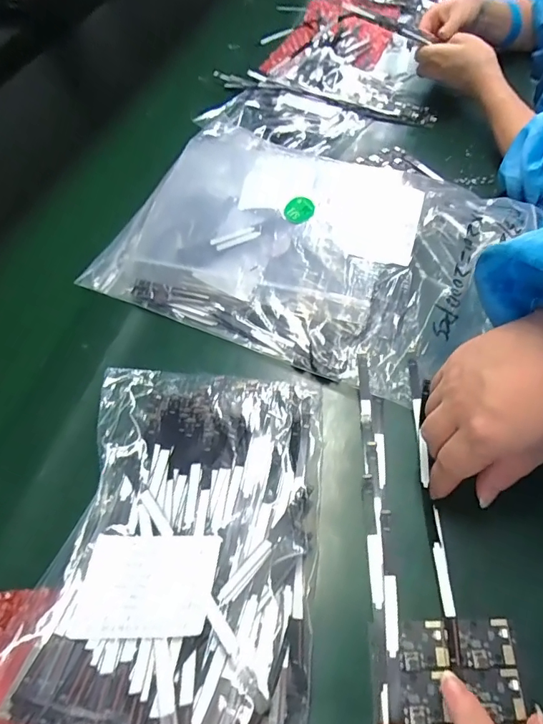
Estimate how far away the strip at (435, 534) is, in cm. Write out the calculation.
Endpoints: (412, 362), (454, 668)
Real size ≈ 19.6 cm
Size in the image = √((454 − 412)² + (668 − 362)²) = 309 px
Focal length ≈ 450 px
Depth = focal length × real size ÷ size in the image = 450 × 19.6 ÷ 309 = 28.5 cm
